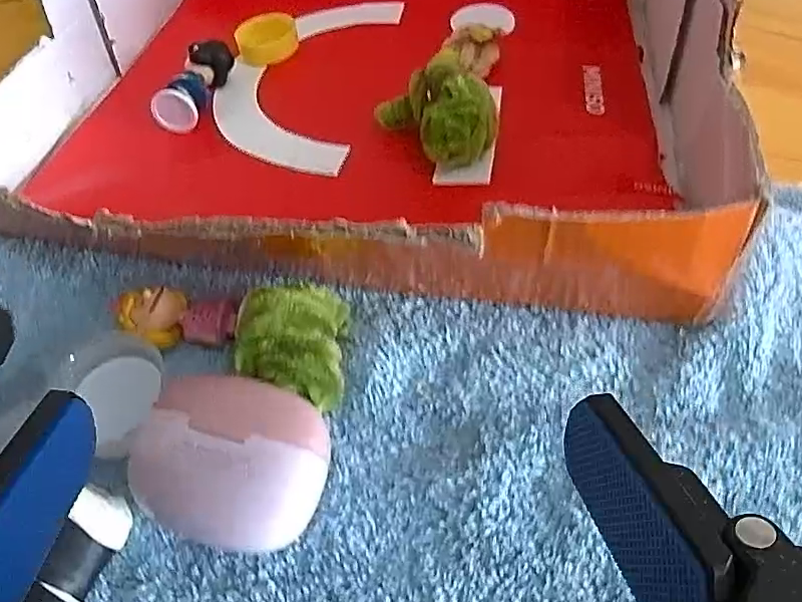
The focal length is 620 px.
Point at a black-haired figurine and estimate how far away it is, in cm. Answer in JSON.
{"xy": [177, 105], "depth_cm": 25.2}
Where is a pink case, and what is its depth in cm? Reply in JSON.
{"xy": [233, 455], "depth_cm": 14.1}
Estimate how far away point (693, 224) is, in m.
0.128
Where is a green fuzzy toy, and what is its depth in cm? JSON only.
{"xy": [289, 328], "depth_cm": 16.1}
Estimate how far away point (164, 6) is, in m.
0.342
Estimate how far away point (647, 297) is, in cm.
15.7
